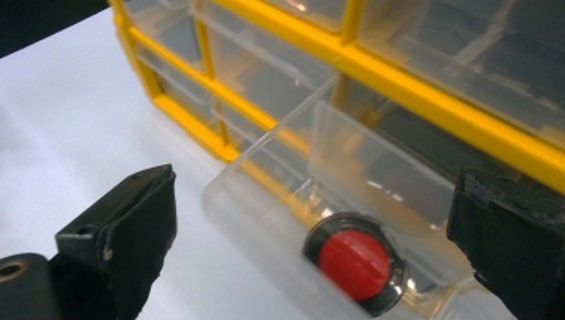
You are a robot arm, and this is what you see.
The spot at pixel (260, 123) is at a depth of 10.3 in.
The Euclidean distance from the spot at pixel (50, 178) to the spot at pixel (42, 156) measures 1.4 in.
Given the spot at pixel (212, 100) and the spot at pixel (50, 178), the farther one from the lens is the spot at pixel (50, 178).
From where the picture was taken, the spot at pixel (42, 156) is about 15.0 in away.
